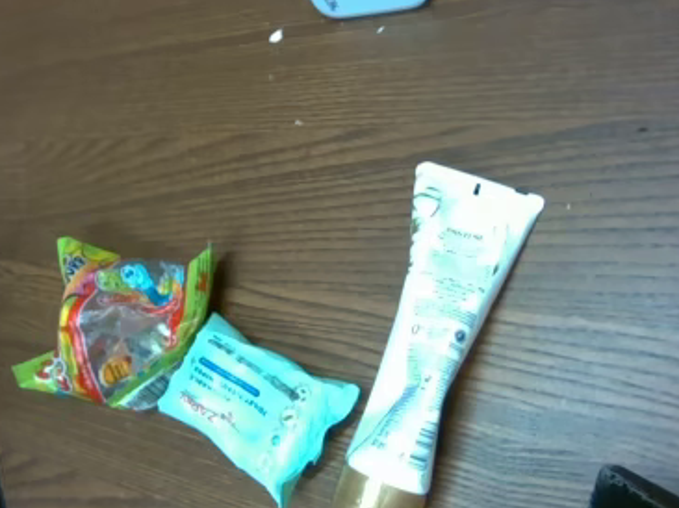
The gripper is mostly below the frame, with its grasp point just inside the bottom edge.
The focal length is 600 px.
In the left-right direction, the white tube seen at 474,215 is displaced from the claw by 4 inches to the right.
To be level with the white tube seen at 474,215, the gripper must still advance 10 inches.
